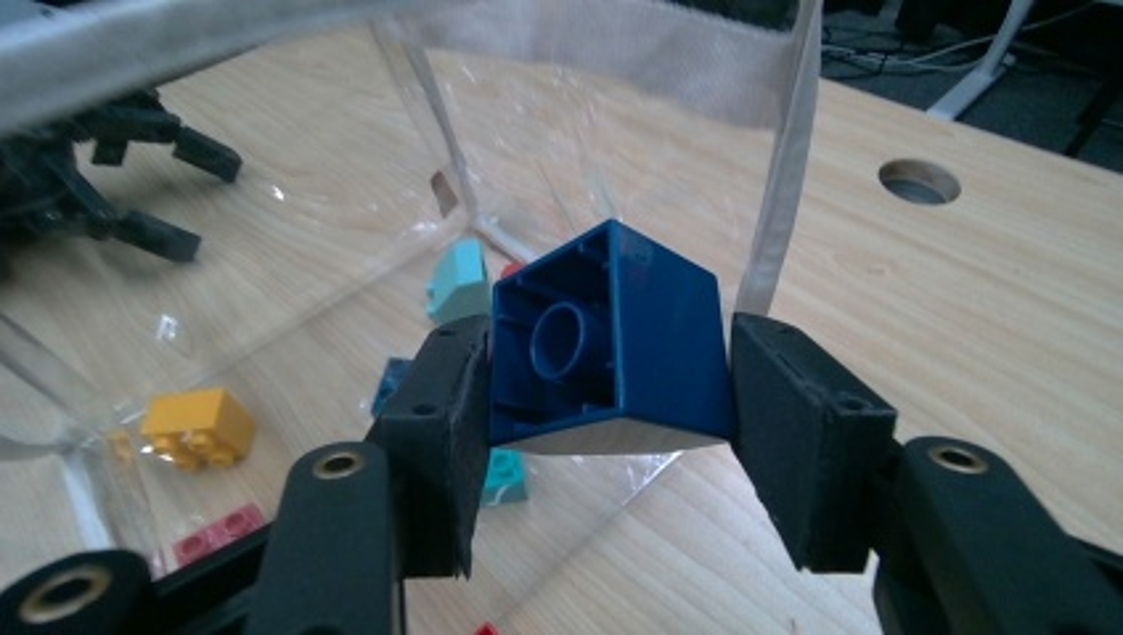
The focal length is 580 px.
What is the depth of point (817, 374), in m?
0.077
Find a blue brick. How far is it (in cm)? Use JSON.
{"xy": [623, 339], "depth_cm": 8.3}
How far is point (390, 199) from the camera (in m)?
0.385
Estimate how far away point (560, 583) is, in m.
0.226
